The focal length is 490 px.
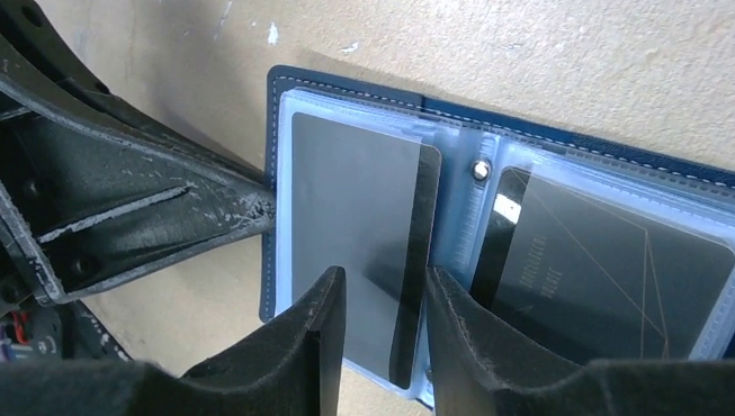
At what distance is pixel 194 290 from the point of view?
0.830 ft

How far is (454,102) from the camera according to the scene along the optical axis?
14.0 cm

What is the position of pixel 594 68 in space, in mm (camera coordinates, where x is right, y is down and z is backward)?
(55, -34, -117)

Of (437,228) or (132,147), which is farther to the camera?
(132,147)

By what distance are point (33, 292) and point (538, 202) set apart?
0.17m

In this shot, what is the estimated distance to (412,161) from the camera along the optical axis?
0.448 feet

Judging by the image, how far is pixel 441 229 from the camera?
5.57 inches

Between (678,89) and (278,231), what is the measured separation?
129 mm

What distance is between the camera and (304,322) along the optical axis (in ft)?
0.32

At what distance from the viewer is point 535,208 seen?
0.397 ft

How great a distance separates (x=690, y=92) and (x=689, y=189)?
0.02 meters

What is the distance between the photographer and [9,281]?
163 mm

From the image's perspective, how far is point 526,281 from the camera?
0.13 metres

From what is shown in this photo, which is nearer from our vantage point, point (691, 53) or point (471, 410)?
point (471, 410)

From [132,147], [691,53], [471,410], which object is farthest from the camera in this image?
[132,147]

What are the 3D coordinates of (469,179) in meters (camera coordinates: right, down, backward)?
(0.029, -0.008, -0.136)

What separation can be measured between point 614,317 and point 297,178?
0.339ft

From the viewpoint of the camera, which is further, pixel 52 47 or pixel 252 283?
pixel 252 283

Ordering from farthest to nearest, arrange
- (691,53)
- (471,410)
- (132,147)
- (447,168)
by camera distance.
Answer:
(132,147) → (447,168) → (691,53) → (471,410)

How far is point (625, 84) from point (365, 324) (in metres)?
0.10

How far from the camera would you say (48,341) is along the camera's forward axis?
0.37m

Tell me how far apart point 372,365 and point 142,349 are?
0.20m

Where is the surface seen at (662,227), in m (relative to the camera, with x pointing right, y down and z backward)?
(0.064, 0.004, -0.103)
